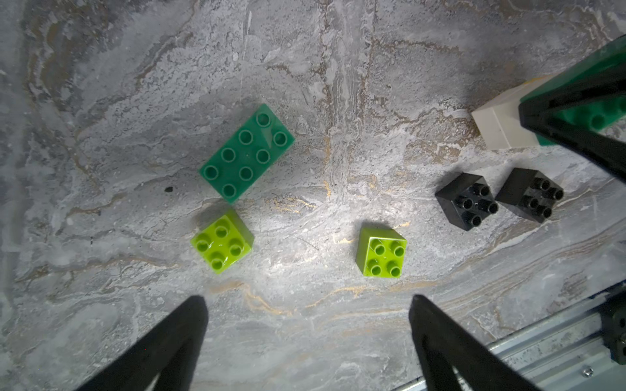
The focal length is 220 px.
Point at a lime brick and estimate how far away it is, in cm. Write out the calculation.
Pixel: (222, 243)
Opposite edges: (210, 224), (237, 259)
Apparent span = √((237 - 210)² + (259 - 224)²) = 44 px
Physical span ≈ 3.0 cm
Distance from the camera = focal length × physical span / apparent span = 220 × 3.0 / 44 = 15.0 cm
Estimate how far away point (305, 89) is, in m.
0.165
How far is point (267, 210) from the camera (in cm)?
17.7
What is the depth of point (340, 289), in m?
0.196
